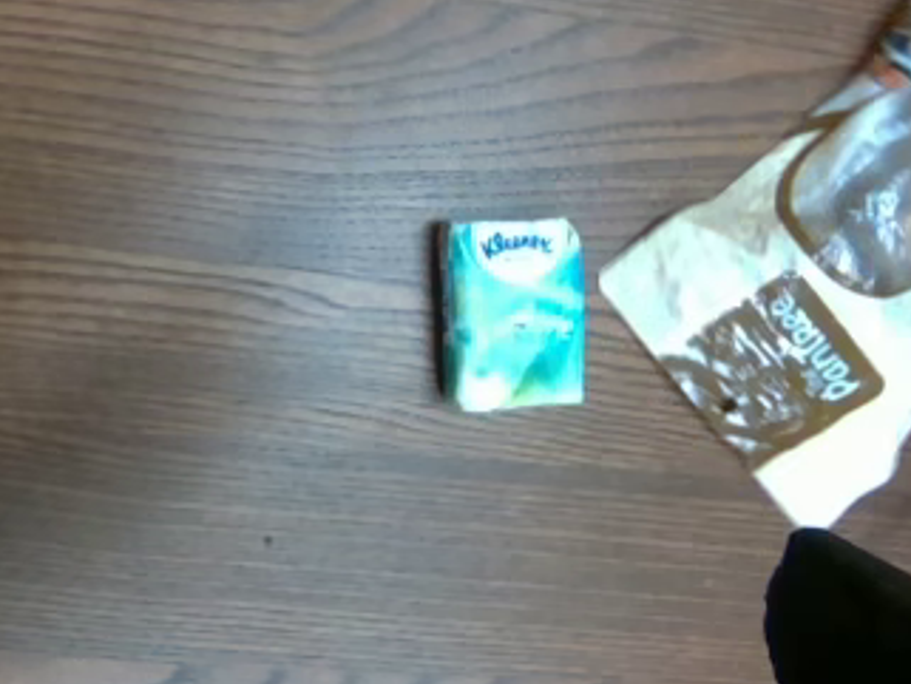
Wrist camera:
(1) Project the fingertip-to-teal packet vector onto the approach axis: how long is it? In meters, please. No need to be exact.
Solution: Around 0.24 meters.
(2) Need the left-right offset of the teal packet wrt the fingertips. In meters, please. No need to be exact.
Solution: 0.07 meters to the right.
